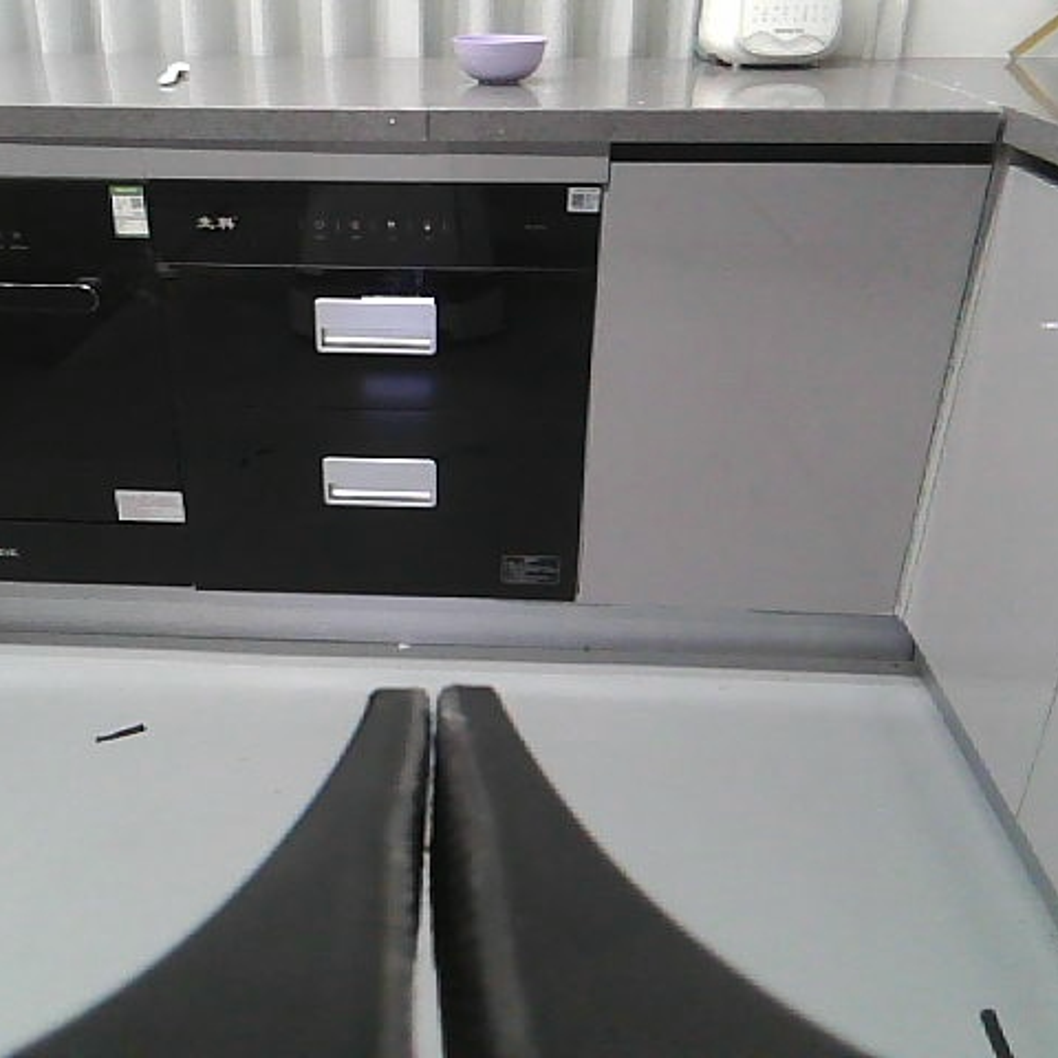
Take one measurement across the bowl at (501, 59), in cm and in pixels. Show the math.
Physical size ~ 11.3 cm
Endpoints: (457, 59), (541, 59)
Size in the image = 541 - 457 = 84 px
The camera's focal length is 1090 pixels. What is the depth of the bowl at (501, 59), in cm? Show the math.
Distance from the camera = focal length * physical size / size in the image = 1090 * 11.3 / 84 = 146.6 cm
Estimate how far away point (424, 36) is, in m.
1.870
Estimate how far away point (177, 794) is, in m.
1.426
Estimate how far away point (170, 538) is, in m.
1.634
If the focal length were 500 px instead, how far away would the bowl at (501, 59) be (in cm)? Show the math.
Distance from the camera = focal length * physical size / size in the image = 500 * 11.3 / 84 = 67.3 cm
